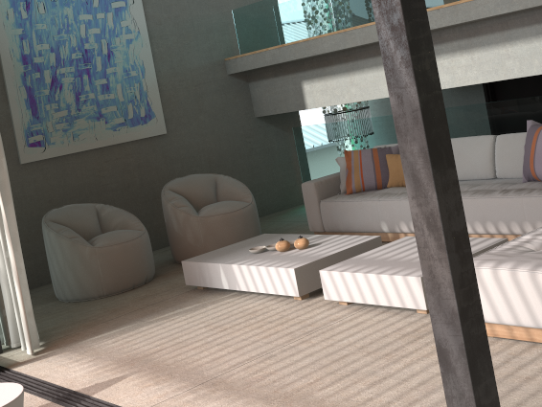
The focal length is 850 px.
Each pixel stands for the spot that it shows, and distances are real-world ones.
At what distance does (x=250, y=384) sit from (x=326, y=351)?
1.68ft

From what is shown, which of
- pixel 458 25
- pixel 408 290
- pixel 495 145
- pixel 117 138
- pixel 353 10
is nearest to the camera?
pixel 408 290

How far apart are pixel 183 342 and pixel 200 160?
4.41 m

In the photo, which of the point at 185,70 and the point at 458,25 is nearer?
the point at 458,25

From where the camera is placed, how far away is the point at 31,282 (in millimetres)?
8578

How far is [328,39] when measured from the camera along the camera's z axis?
341 inches

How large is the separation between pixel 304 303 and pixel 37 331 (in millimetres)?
1955

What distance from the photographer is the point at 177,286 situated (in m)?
7.38

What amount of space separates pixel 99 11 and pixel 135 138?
4.67ft

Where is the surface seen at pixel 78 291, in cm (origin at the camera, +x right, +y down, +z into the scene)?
(-166, 75, 751)

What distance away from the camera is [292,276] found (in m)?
6.03

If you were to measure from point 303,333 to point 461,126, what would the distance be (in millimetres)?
4048

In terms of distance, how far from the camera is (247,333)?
5.57m

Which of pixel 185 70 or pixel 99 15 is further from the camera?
pixel 185 70

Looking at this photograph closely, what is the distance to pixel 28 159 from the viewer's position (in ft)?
27.9

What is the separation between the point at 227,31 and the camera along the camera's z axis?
33.1 ft

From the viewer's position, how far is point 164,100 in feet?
31.3

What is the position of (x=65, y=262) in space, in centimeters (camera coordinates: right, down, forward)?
(-178, 50, 750)

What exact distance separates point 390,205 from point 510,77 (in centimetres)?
161

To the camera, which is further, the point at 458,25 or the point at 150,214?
the point at 150,214

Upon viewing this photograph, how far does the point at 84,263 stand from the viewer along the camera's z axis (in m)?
7.45

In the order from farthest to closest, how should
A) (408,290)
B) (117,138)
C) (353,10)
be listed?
(117,138)
(353,10)
(408,290)

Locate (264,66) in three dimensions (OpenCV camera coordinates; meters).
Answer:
(-0.07, -1.56, 9.55)
